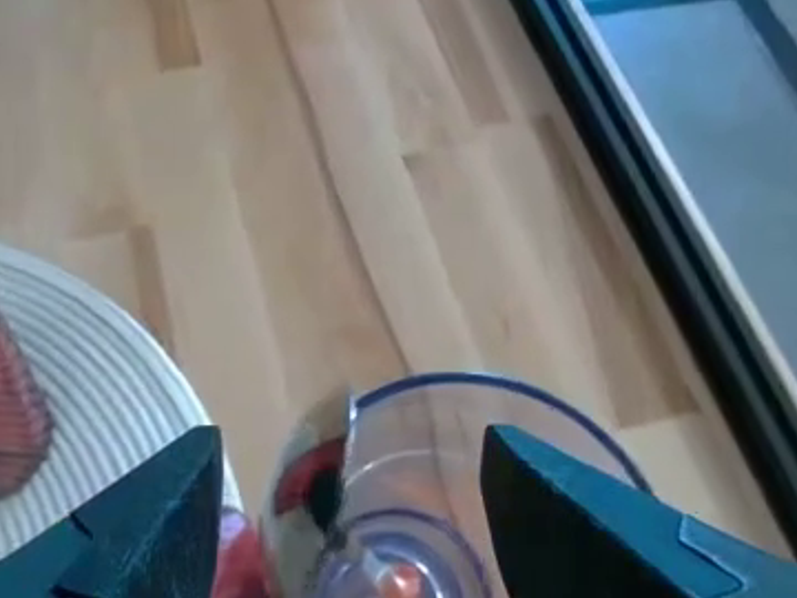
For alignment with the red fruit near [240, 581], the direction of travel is left.
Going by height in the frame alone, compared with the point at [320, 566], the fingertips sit higher.
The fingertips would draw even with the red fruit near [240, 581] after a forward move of 4.0 in.
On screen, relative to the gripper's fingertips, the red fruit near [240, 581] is lower.
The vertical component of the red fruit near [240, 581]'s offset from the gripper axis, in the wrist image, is 4.0 in down.
